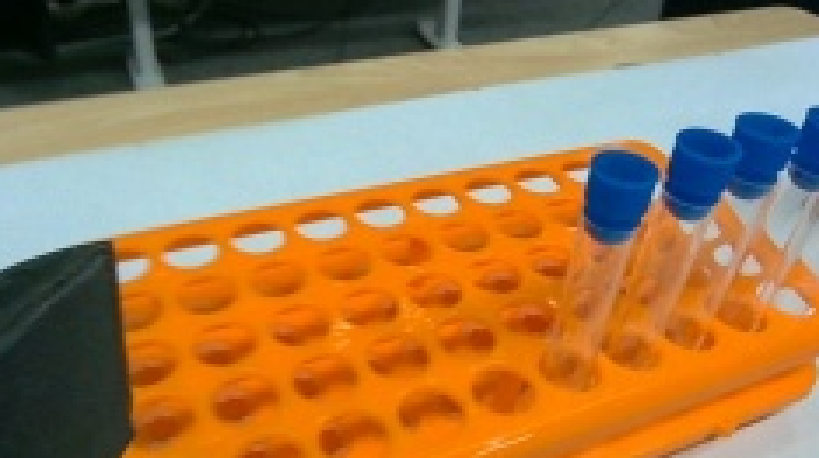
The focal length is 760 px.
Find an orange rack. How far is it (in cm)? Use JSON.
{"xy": [355, 424], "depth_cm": 20.3}
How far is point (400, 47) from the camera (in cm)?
195.4
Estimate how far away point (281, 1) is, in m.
2.13
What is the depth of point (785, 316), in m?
0.25
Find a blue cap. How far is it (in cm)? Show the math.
Position in the image: (624, 173)
Opposite edges: (604, 238), (629, 151)
Size in the image = √((629 − 604)² + (238 − 151)²) = 91 px
Actual size ≈ 2.2 cm
Distance = focal length × actual size ÷ size in the image = 760 × 2.2 ÷ 91 = 18.4 cm
